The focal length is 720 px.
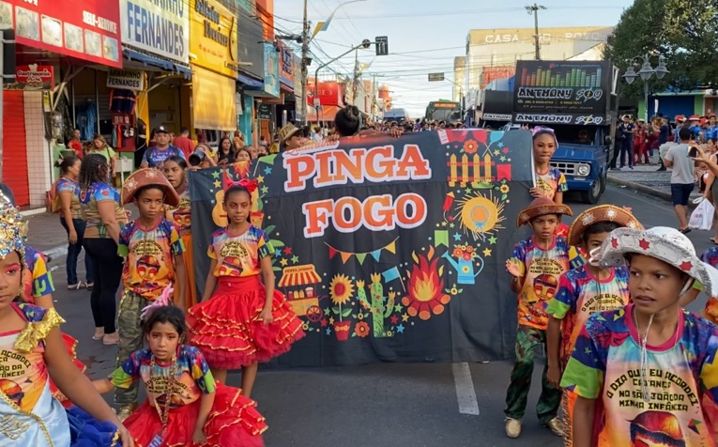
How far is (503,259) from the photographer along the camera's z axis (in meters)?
5.72

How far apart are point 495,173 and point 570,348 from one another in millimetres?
2124

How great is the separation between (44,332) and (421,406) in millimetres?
3255

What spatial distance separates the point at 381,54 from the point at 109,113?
25522 millimetres

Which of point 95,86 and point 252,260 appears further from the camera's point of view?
point 95,86

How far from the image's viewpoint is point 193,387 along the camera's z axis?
4016mm

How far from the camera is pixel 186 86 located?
2467 centimetres

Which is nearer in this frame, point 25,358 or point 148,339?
point 25,358

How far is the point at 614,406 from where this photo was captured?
8.45 ft

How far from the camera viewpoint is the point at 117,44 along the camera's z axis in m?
16.5

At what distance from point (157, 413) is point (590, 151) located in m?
14.8

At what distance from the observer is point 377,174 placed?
5.81 metres

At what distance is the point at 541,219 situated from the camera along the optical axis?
4.56 metres

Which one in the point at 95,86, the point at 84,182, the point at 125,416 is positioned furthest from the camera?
the point at 95,86

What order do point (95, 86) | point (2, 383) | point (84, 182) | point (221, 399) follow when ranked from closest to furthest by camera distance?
point (2, 383) < point (221, 399) < point (84, 182) < point (95, 86)

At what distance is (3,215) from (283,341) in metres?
2.69

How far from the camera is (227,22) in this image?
90.7 ft

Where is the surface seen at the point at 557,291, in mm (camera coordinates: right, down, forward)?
(1040, 356, 3766)

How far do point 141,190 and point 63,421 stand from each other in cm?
270

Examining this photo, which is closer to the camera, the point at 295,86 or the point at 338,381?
the point at 338,381

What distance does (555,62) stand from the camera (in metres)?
18.4

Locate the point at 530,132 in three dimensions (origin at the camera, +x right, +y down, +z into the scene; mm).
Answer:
(1393, -734, 5839)

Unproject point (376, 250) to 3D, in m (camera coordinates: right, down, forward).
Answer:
(0.14, 0.22, 5.80)
